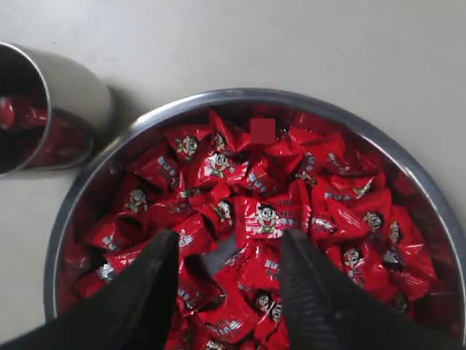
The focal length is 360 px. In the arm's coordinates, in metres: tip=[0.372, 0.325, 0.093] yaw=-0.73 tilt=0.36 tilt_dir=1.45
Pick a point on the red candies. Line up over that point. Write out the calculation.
Red candies: pixel (266, 214)
Spot straight below the gripper: (258, 209)
Gap right in the picture: about 0.005 m
Gap up in the picture: about -0.002 m
Picture right, in the arm's axes = (cos(yaw), sin(yaw)) = (cos(-0.73), sin(-0.73)) = (0.745, -0.667)
Picture up, in the arm's axes = (-sin(yaw), cos(yaw)) = (0.667, 0.745)
Move = gap right * picture right + gap up * picture up = 0.005 * (0.745, -0.667) + (-0.002) * (0.667, 0.745) = (0.002, -0.005) m
Goal = tip + move = (0.372, 0.325) + (0.002, -0.005) = (0.374, 0.320) m
Distance to move = sqrt(0.002^2 + (-0.005)^2) = 0.005 m
Already lined up (within 0.02 m)? 0.005 < 0.02, so yes
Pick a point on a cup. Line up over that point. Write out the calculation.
Cup: pixel (70, 95)
Spot straight below the gripper: (258, 209)
Gap right in the picture: about -0.090 m
Gap up in the picture: about 0.058 m
Picture right, in the arm's axes = (cos(yaw), sin(yaw)) = (cos(-0.73), sin(-0.73)) = (0.745, -0.667)
Picture up, in the arm's axes = (-sin(yaw), cos(yaw)) = (0.667, 0.745)
Move = gap right * picture right + gap up * picture up = -0.090 * (0.745, -0.667) + 0.058 * (0.667, 0.745) = (-0.028, 0.103) m
Goal = tip + move = (0.372, 0.325) + (-0.028, 0.103) = (0.344, 0.428) m
Distance to move = sqrt((-0.028)^2 + 0.103^2) = 0.107 m
Already lined up (within 0.02 m)? 0.107 >= 0.02, so no
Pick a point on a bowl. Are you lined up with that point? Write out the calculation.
Bowl: pixel (429, 197)
Spot straight below the gripper: (258, 209)
Gap right in the picture: about 0.086 m
Gap up in the picture: about 0.011 m
Picture right, in the arm's axes = (cos(yaw), sin(yaw)) = (cos(-0.73), sin(-0.73)) = (0.745, -0.667)
Picture up, in the arm's axes = (-sin(yaw), cos(yaw)) = (0.667, 0.745)
Move = gap right * picture right + gap up * picture up = 0.086 * (0.745, -0.667) + 0.011 * (0.667, 0.745) = (0.071, -0.049) m
Goal = tip + move = (0.372, 0.325) + (0.071, -0.049) = (0.443, 0.276) m
Distance to move = sqrt(0.071^2 + (-0.049)^2) = 0.086 m
Lined up (within 0.02 m)? 0.086 >= 0.02, so no
